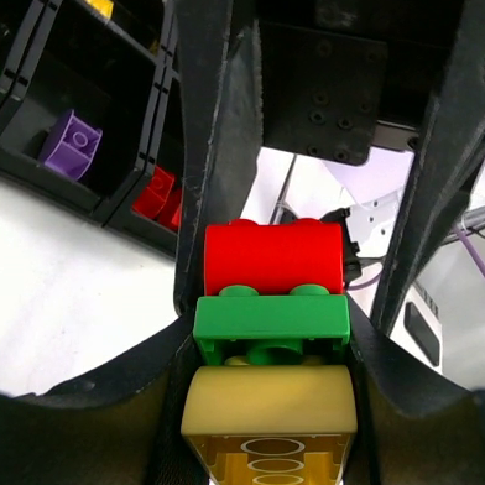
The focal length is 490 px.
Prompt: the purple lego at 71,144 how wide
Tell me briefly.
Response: My estimate is 0.043 meters.

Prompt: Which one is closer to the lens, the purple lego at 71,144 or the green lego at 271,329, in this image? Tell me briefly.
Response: Going with the green lego.

